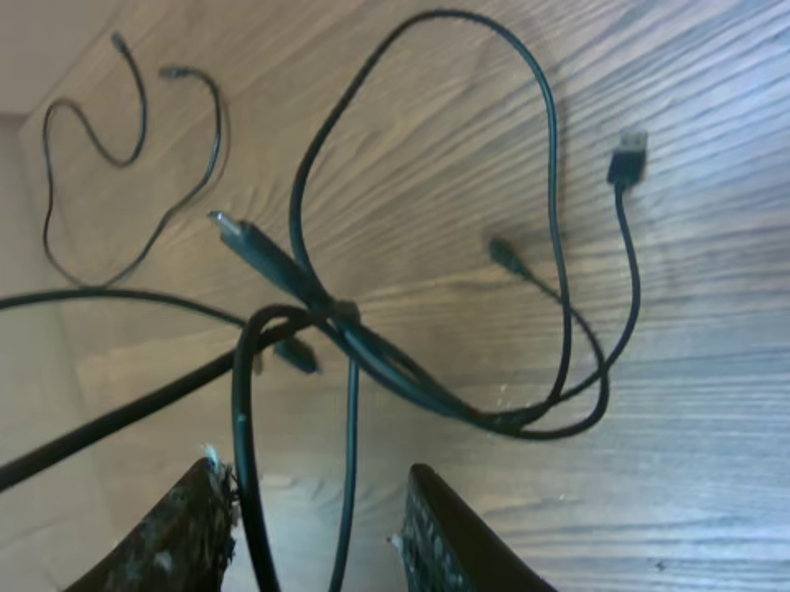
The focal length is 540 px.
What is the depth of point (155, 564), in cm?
6.0
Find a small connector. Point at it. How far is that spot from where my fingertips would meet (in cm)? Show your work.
Where the fingertips would meet: at (323, 489), depth: about 9.5 cm
Small connector: at (631, 153), depth: about 29.5 cm
Ahead = object depth - fingertip depth = 29.5 - 9.5 = 20.0 cm
Right of the fingertips: about 17.0 cm
Down from the fingertips: about -11.2 cm
Distance = sqrt(ahead^2 + right^2 + down^2) = sqrt(20.0^2 + 17.0^2 + (-11.2)^2) = 28.5 cm
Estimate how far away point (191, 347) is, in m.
0.616
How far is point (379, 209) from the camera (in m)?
0.413
